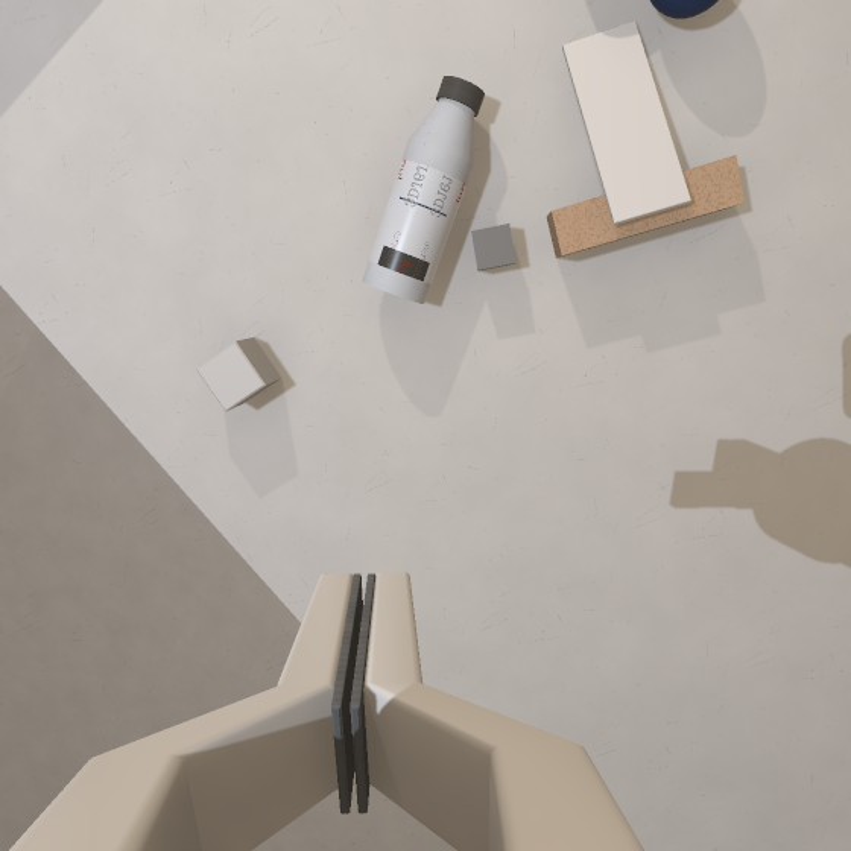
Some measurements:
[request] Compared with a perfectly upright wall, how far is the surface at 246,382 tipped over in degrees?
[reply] 90
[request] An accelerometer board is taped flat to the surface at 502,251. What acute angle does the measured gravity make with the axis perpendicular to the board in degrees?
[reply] 0
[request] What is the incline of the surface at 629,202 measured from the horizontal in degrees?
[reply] 19
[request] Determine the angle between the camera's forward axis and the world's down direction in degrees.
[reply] 14
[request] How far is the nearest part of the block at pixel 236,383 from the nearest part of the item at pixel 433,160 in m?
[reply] 0.10
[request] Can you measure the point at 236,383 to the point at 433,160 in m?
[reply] 0.21
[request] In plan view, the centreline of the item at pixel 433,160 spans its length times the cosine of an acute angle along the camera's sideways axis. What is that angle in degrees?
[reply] 70
